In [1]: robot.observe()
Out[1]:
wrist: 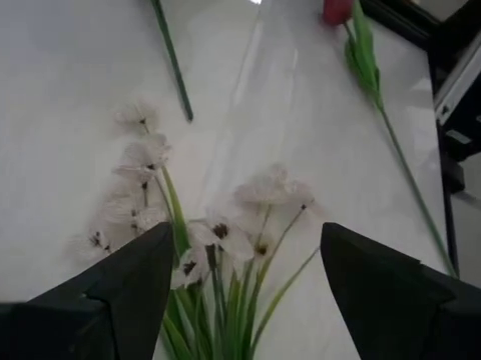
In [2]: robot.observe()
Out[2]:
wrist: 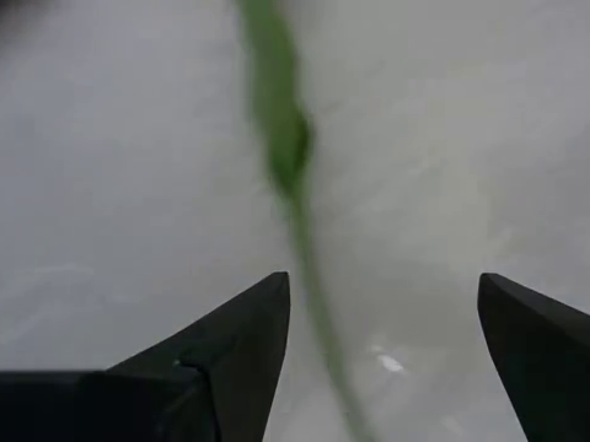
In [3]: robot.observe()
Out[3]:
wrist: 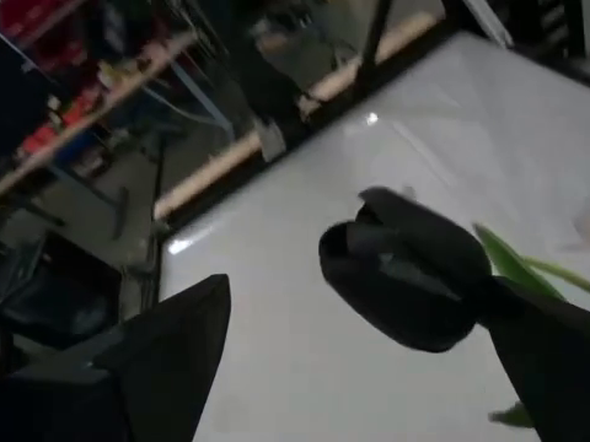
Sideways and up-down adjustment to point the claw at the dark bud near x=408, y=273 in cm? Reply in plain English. Adjust 1.0 centimeters to the right and 0.8 centimeters up.
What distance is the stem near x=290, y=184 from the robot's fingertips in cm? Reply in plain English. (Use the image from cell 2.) The stem near x=290, y=184 is 8.0 centimeters away.
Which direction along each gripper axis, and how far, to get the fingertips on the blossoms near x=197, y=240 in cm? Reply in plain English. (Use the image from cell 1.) 2.4 centimeters to the left, 4.5 centimeters down and 7.8 centimeters forward from the fingertips.
